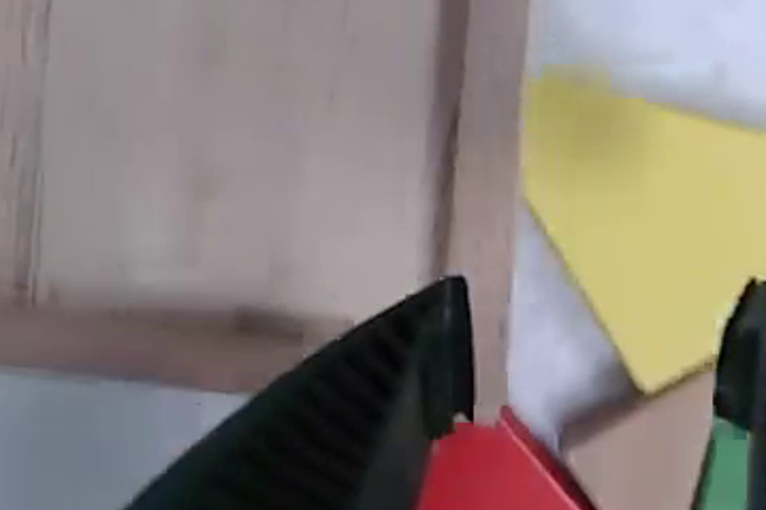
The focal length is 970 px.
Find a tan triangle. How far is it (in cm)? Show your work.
Pixel: (647, 466)
Edges: (562, 455), (697, 486)
Size in pixels = sqrt((697 - 562)**2 + (486 - 455)**2) = 139 px
Actual size ~ 2.4 cm
Distance from the camera = focal length * actual size / size in pixels = 970 * 2.4 / 139 = 16.7 cm
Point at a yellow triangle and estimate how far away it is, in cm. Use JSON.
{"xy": [722, 218], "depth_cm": 16.8}
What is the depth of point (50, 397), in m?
0.184
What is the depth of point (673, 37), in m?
0.169
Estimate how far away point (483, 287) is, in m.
0.172
